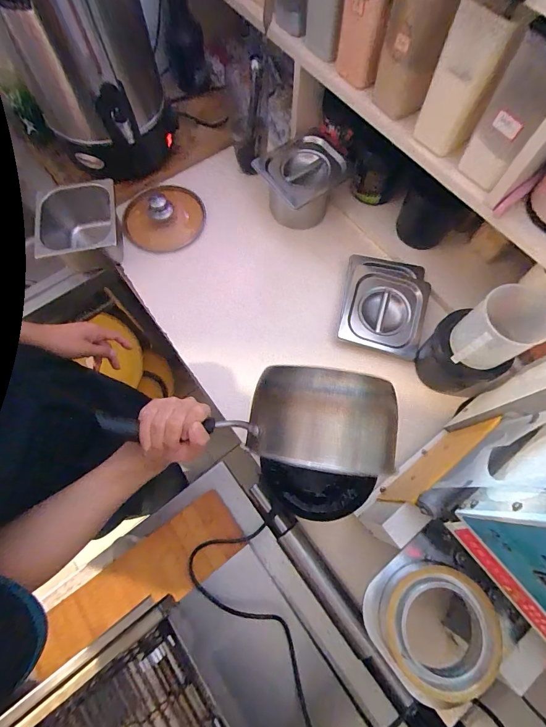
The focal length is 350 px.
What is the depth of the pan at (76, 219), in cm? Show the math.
Endpoints: (34, 219), (116, 219)
Real size ≈ 18.1 cm
Size in pixels = 116 − 34 = 82 px
Depth = focal length × real size ÷ size in pixels = 350 × 18.1 ÷ 82 = 77.3 cm
